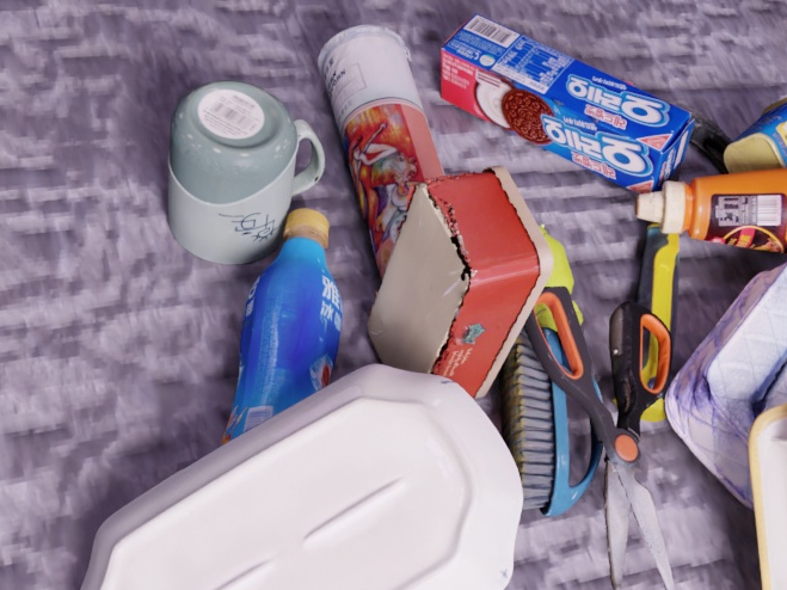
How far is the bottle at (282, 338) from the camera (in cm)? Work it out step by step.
Edges: (305, 207), (270, 418)
Real size ≈ 14.1 cm
Size in pixels = √((305 − 270)² + (418 − 207)²) = 214 px
Focal length ≈ 1100 px
Distance from the camera = focal length × real size ÷ size in pixels = 1100 × 14.1 ÷ 214 = 72.5 cm
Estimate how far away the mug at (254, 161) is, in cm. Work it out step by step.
Edges: (242, 82), (242, 264)
Real size ≈ 12.7 cm
Size in pixels = 264 − 82 = 182 px
Distance from the camera = focal length × real size ÷ size in pixels = 1100 × 12.7 ÷ 182 = 76.8 cm
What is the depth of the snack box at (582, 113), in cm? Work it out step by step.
Edges: (441, 48), (683, 161)
Real size ≈ 21.6 cm
Size in pixels = √((683 − 441)² + (161 − 48)²) = 267 px
Distance from the camera = focal length × real size ÷ size in pixels = 1100 × 21.6 ÷ 267 = 89.0 cm
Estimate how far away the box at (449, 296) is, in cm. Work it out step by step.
Edges: (503, 167), (423, 373)
Real size ≈ 14.4 cm
Size in pixels = √((503 − 423)² + (373 − 167)²) = 221 px
Distance from the camera = focal length × real size ÷ size in pixels = 1100 × 14.4 ÷ 221 = 71.7 cm
